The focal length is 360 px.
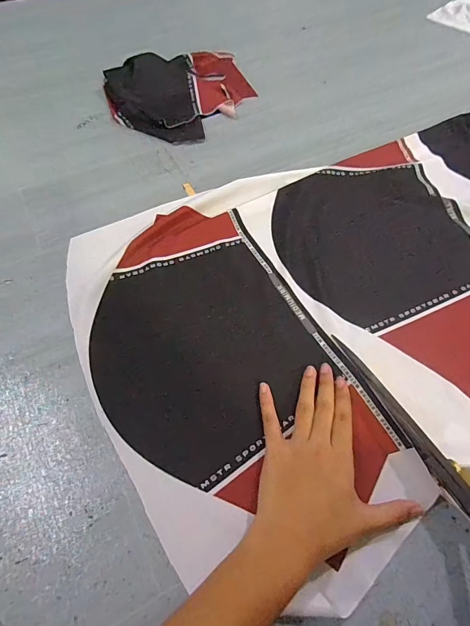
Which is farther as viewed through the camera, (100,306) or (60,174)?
(60,174)

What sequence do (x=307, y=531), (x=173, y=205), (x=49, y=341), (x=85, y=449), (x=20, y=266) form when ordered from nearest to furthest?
(x=307, y=531), (x=85, y=449), (x=49, y=341), (x=20, y=266), (x=173, y=205)

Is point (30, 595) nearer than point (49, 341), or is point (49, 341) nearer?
point (30, 595)

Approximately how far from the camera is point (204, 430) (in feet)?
1.103

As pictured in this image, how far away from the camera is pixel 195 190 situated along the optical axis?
1.643 ft

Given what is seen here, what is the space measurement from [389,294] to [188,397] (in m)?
0.254

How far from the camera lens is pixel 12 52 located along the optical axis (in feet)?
2.289

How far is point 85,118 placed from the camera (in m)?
0.572

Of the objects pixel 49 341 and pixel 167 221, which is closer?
pixel 49 341

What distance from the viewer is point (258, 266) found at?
43.1 centimetres

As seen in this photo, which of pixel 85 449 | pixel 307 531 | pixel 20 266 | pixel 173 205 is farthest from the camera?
pixel 173 205

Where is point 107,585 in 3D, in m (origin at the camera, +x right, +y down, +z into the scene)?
(-0.096, 0.205, 0.272)

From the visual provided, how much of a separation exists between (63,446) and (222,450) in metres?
0.141

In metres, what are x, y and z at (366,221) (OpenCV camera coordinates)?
(0.172, -0.120, 0.471)

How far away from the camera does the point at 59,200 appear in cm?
47.1

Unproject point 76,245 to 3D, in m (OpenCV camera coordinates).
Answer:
(-0.191, -0.081, 0.434)

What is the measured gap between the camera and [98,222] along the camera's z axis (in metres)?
0.461

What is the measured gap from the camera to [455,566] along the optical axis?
285 mm

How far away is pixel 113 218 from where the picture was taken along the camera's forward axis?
46.8 centimetres

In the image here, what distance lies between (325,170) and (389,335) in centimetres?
26.1

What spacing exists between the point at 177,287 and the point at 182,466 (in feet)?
0.630

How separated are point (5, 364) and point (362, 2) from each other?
3.677ft

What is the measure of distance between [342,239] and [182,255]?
200 mm
